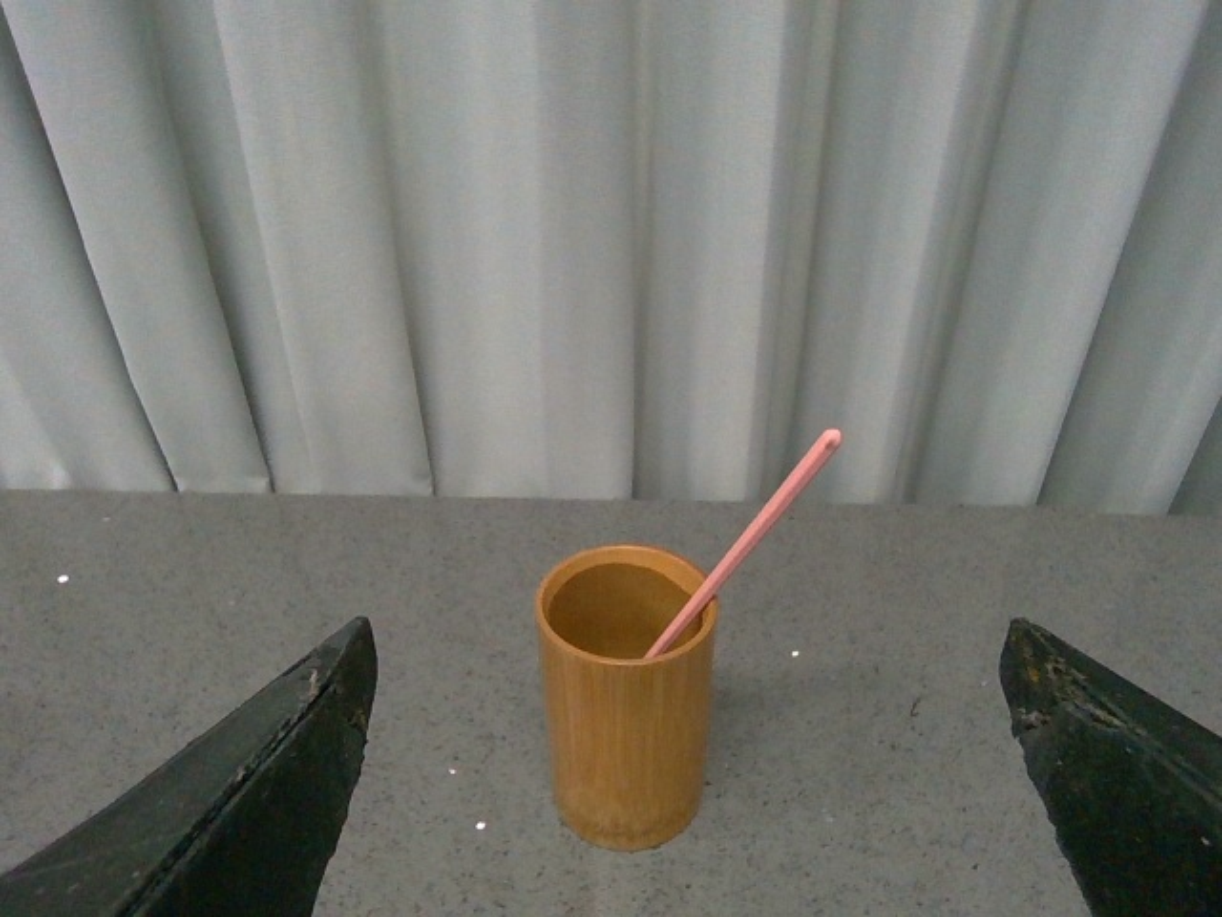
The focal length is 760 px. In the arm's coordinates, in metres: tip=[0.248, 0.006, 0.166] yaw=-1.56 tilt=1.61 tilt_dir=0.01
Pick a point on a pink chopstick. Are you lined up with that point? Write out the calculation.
Pink chopstick: at (829, 440)
Going straight down, the gripper lands: below the image
Error right in the image ~ 0.075 m
Error up in the image ~ 0.192 m
Image right, in the arm's axes = (cos(yaw), sin(yaw)) = (cos(-1.56), sin(-1.56)) = (0.011, -1.000)
Image up, in the arm's axes = (-sin(yaw), cos(yaw)) = (1.000, 0.011)
Move = error right * image right + error up * image up = 0.075 * (0.011, -1.000) + 0.192 * (1.000, 0.011) = (0.193, -0.073) m
New position = tip + move = (0.248, 0.006) + (0.193, -0.073) = (0.441, -0.067) m
Length of the move = sqrt(0.193**2 + (-0.073)**2) = 0.206 m
Lined up (within 0.02 m)? 0.206 >= 0.02, so no
